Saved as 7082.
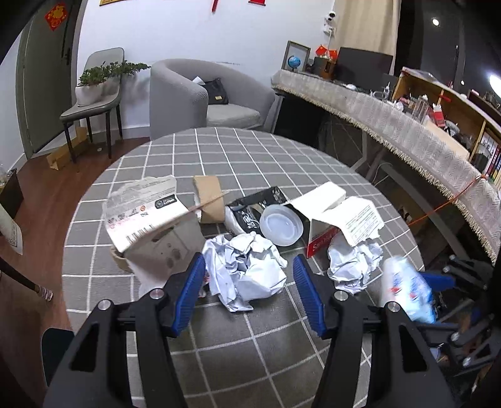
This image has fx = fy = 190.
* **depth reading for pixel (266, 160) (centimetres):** 31
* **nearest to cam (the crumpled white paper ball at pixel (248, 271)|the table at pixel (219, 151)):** crumpled white paper ball
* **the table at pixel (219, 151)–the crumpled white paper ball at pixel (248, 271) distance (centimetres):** 24
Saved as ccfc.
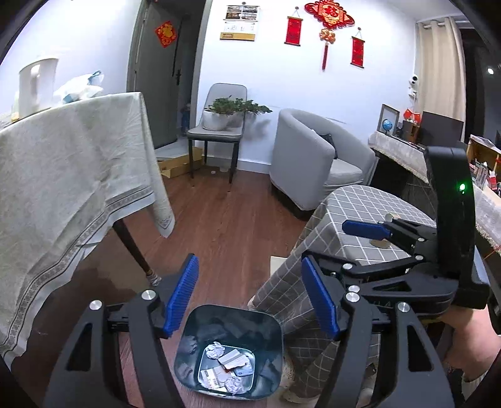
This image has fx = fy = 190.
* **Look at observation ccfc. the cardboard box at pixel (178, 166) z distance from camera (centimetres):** 159
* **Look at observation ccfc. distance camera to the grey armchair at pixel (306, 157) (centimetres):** 107
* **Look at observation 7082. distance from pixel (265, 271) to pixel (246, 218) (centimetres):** 7
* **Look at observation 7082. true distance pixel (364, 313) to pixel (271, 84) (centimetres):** 180
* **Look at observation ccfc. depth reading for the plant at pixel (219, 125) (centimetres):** 135
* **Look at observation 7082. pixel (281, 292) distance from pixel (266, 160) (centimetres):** 22
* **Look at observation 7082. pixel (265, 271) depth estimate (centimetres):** 11
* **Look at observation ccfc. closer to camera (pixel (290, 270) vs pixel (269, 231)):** pixel (290, 270)
